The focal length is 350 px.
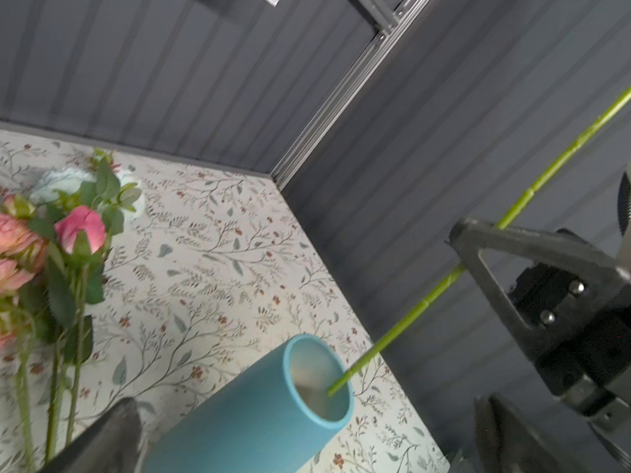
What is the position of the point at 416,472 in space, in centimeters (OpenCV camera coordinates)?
(16.8, 36.5, 59.7)

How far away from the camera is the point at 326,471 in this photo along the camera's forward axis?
48.5 centimetres

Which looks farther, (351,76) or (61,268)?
(351,76)

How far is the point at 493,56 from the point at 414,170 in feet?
0.82

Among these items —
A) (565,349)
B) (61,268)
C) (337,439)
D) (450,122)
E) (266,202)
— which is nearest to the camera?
(565,349)

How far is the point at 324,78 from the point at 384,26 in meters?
0.17

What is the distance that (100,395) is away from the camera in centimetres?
36.3

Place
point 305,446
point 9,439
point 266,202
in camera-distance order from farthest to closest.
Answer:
point 266,202, point 9,439, point 305,446

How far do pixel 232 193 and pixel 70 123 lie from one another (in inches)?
12.19

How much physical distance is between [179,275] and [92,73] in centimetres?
32.3

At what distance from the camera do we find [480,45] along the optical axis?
26.50 inches

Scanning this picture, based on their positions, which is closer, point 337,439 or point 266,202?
point 337,439

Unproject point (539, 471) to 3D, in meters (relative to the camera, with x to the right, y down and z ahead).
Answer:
(0.046, 0.045, 0.074)

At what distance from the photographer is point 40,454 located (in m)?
0.31

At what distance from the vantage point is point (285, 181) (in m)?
0.96

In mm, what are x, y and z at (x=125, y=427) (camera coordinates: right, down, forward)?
(-47, 44, 87)

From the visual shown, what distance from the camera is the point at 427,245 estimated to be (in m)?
0.74

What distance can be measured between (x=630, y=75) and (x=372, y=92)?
45.9 cm

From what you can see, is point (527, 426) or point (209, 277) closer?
point (527, 426)

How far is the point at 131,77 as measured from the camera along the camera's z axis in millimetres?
554

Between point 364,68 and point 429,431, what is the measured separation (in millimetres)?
767

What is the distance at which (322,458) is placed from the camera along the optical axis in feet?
1.62

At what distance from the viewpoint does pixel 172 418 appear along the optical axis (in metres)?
0.40
